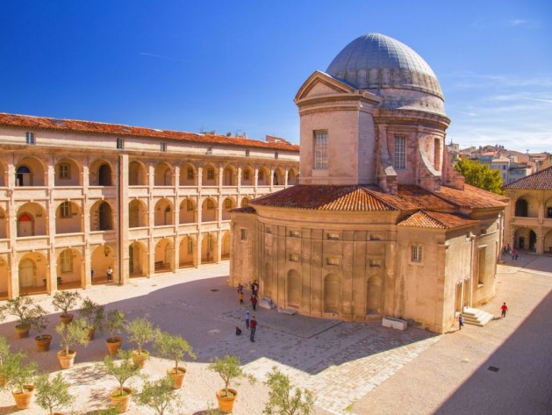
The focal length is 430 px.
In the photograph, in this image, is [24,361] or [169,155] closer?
[24,361]

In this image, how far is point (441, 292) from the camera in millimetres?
24065

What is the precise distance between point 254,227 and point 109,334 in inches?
522

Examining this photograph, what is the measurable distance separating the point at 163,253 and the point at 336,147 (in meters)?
23.2

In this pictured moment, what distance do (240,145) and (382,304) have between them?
81.5ft

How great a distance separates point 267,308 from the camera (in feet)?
95.0

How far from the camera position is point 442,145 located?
34.6 meters

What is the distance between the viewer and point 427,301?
2465 centimetres

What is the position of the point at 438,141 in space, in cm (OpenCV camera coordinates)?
(1294, -525, 3386)

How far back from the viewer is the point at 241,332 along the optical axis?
80.3ft

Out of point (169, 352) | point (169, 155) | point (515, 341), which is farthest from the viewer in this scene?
point (169, 155)

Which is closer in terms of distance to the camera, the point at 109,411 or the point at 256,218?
the point at 109,411

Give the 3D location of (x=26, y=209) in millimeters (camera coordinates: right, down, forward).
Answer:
(-19859, 132, 34056)

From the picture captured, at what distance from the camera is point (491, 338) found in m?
23.7

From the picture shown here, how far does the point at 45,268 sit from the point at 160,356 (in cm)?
1981

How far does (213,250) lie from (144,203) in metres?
10.6

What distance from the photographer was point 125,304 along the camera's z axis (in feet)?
99.8

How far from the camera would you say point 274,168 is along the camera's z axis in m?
49.5

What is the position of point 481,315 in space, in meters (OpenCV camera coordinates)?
(12.81, 6.72, 26.60)

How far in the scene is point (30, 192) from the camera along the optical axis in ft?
105

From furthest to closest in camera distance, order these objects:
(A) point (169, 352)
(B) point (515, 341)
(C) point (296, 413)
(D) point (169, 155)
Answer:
(D) point (169, 155) → (B) point (515, 341) → (A) point (169, 352) → (C) point (296, 413)

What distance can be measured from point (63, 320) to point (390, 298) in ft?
64.7
